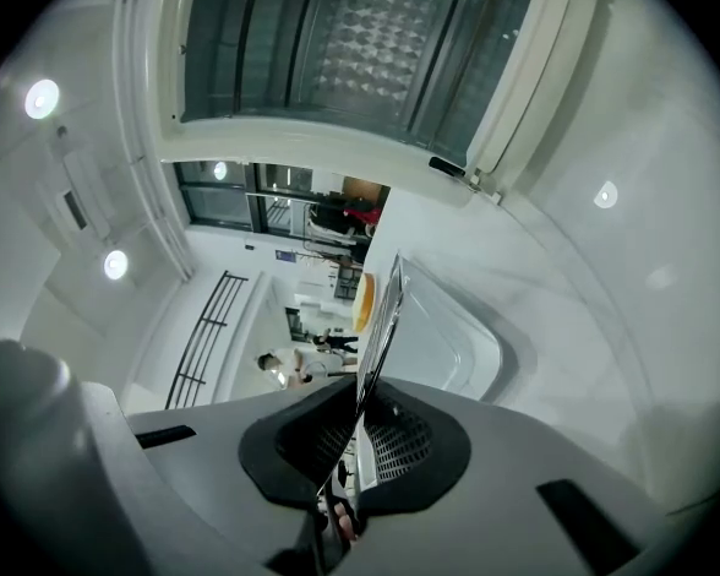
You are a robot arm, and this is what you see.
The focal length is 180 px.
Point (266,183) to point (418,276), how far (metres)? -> About 3.510 metres, straight-line.
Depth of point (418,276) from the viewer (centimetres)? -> Point (418,276) sits about 21.5 centimetres away.
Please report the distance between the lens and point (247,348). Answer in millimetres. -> 3230 millimetres or so.
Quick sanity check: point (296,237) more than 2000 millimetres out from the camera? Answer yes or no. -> Yes.
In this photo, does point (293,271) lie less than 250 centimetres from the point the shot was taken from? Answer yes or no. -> No.
